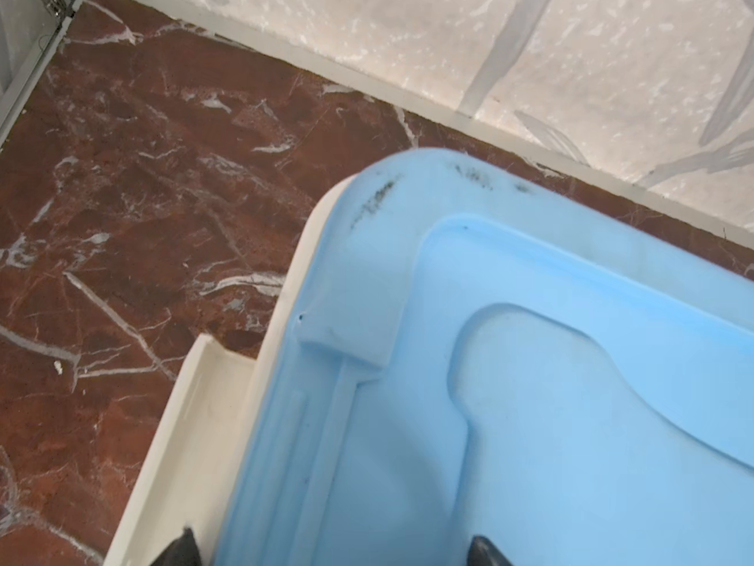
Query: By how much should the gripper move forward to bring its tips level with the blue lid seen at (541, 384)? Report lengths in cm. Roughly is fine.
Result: 4 centimetres
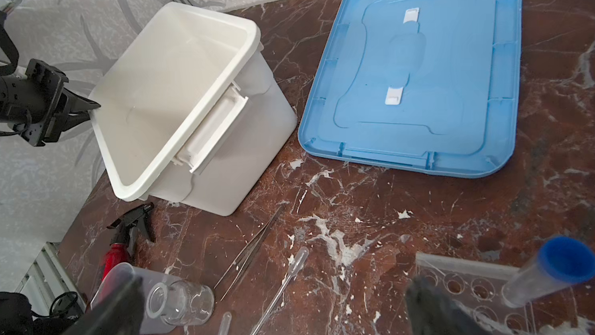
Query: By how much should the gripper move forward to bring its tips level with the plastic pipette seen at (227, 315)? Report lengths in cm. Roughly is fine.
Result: 15 centimetres
